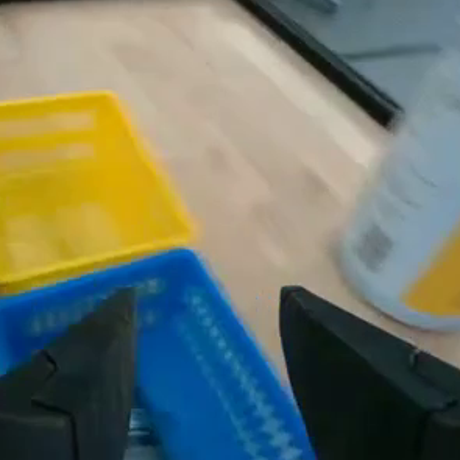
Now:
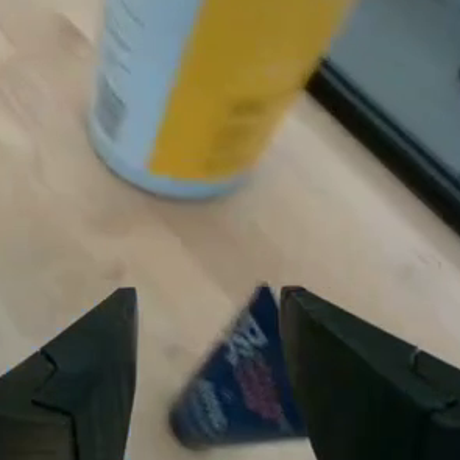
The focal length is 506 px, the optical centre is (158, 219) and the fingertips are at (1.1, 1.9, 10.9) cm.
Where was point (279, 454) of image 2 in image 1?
out of view
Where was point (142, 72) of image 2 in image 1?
[422, 222]
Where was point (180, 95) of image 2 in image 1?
[454, 243]
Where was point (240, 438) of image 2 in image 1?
out of view
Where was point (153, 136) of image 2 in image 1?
[419, 271]
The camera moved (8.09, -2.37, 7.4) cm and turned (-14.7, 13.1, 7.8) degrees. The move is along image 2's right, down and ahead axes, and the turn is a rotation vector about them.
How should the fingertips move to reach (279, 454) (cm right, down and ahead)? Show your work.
In image 1: out of view, so can't triangulate
Depth by eye ≈ 22.4 cm
Right of the camera = (x - centre x) · depth / focal length = (279 - 158) · 22.4 / 506 = 5.4 cm
Down from the camera = (y - centre y) · depth / focal length = (454 - 219) · 22.4 / 506 = 10.4 cm
Offset = (right, down, depth) - fingertips = (5.4, 10.4, 22.4) - (1.1, 1.9, 10.9) = (4.3, 8.5, 11.5) cm
Between the fingers? no
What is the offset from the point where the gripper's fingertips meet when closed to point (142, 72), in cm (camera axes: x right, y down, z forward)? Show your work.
In image 1: (422, 222)
Lens distortion: small
With the camera's turn undone = (422, 222) rotated by (14.7, -13.1, -7.8) degrees = (285, 68)
Shift in x = 285 - 142 = 143 px
Pixels from centre = 285 - 158 = 127 px
Depth = (focal length · move right - pixels from centre · move ahead) / shift = (506 · 8.09 - 127 · 7.4) / 143 = (4093.54 - 939.8) / 143 = 3153.74 / 143 = 22.1 cm
Right of the camera = (x - centre x) · depth / focal length = (142 - 158) · 22.1 / 506 = -0.7 cm
Down from the camera = (y - centre y) · depth / focal length = (72 - 219) · 22.1 / 506 = -6.4 cm
Offset = (right, down, depth) - fingertips = (-0.7, -6.4, 22.1) - (1.1, 1.9, 10.9) = (-1.8, -8.3, 11.2) cm
Between the fingers? no
